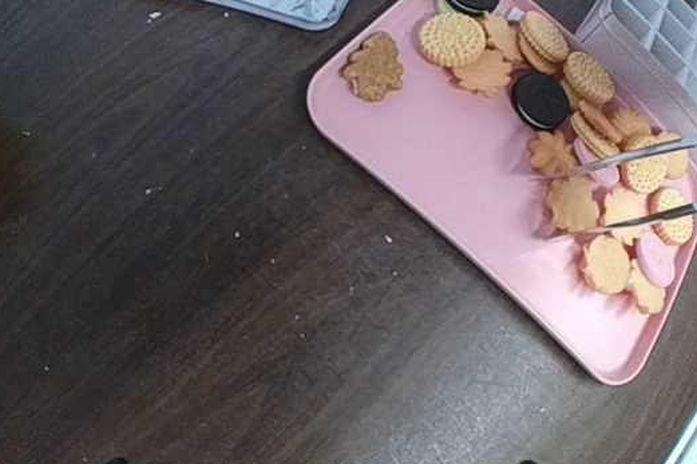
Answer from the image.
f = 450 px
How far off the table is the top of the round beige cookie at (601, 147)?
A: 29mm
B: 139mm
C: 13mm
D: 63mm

A

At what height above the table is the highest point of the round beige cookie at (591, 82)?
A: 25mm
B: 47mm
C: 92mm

A

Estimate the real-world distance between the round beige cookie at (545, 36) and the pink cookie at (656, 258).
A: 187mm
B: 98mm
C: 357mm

A

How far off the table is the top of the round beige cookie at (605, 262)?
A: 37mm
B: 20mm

B

